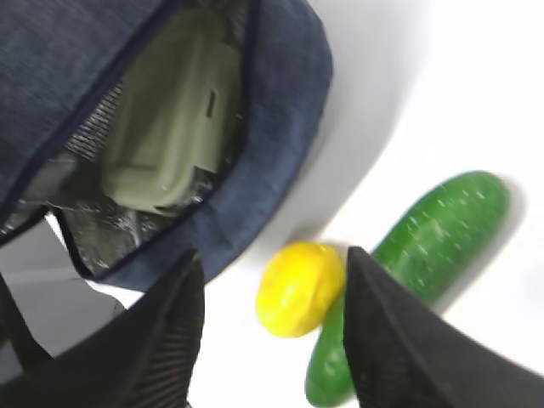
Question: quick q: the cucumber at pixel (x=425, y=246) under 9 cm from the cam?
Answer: No.

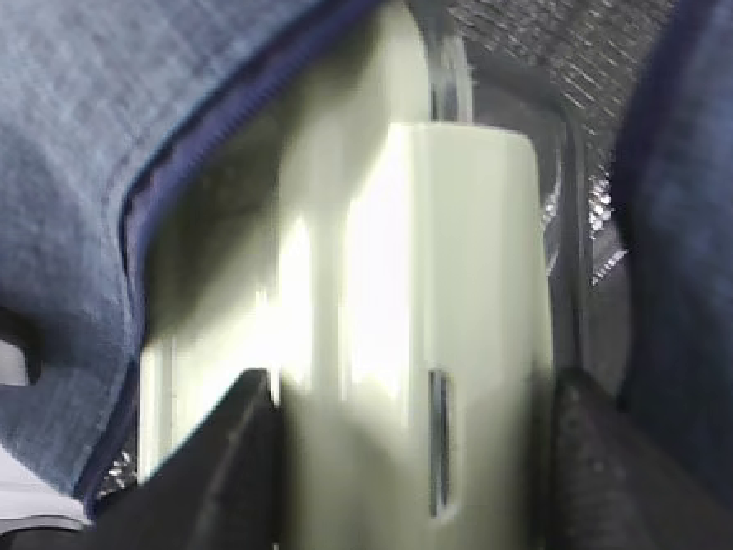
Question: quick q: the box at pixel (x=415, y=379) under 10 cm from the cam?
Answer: Yes.

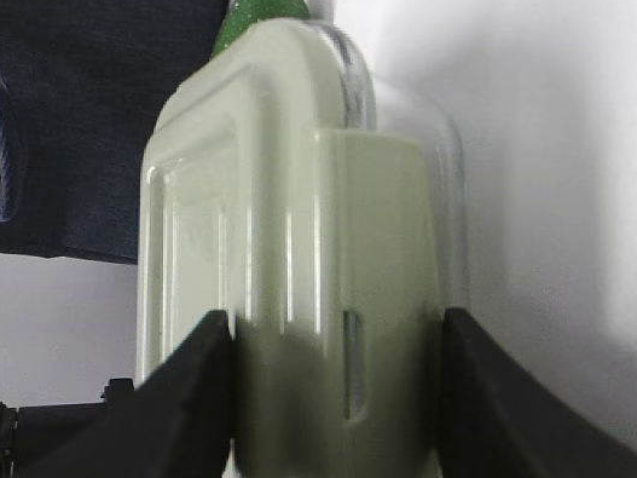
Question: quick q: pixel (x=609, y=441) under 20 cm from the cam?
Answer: Yes.

